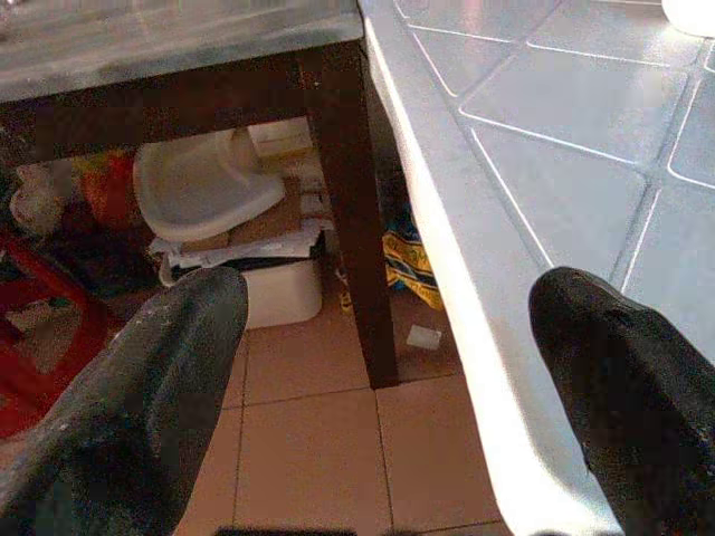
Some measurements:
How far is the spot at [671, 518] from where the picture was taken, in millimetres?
62 millimetres.
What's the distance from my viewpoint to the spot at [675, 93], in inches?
9 inches.
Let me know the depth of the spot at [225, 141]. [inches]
41 inches.
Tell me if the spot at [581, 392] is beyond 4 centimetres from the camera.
Yes.
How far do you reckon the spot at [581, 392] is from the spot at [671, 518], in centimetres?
2 centimetres.
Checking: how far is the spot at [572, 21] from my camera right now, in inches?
13 inches.
